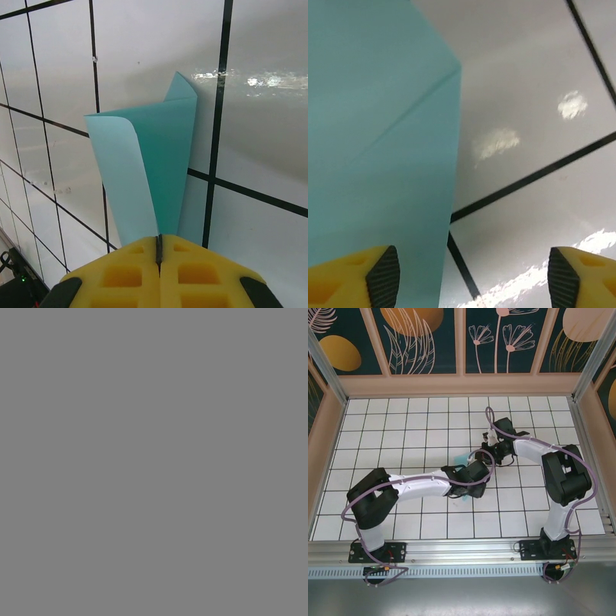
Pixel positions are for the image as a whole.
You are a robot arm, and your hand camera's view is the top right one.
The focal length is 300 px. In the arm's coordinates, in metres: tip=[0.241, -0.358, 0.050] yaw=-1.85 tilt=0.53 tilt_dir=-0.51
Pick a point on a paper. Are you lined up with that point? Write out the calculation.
Paper: at (341, 110)
Where the gripper would land: (460, 231)
Offset right in the picture ≈ -0.053 m
Offset up in the picture ≈ 0.054 m
Picture right, in the arm's axes = (cos(yaw), sin(yaw)) = (cos(-1.85), sin(-1.85)) = (-0.276, -0.961)
Picture up, in the arm's axes = (-sin(yaw), cos(yaw)) = (0.961, -0.276)
Move = offset right × picture right + offset up × picture up = -0.053 × (-0.276, -0.961) + 0.054 × (0.961, -0.276) = (0.067, 0.036) m
New position = tip + move = (0.241, -0.358) + (0.067, 0.036) = (0.308, -0.322) m
Distance to move = √(0.067² + 0.036²) = 0.076 m
Lined up (within 0.02 m)? 0.076 ≥ 0.02, so no
